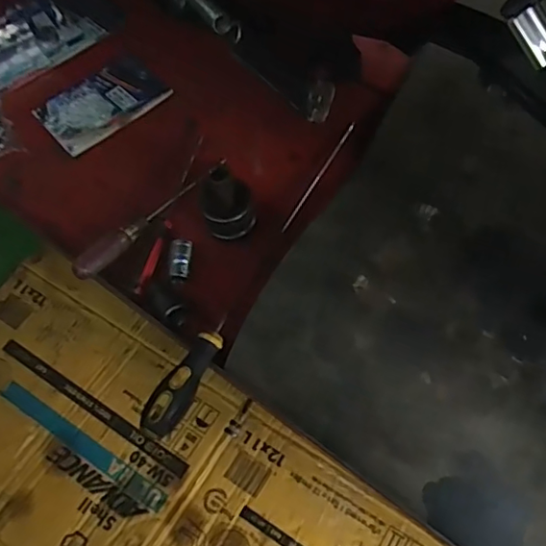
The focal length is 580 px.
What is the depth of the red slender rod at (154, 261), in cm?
57.6
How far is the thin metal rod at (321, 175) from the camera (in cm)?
61.4
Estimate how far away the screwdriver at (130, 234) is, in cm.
58.5
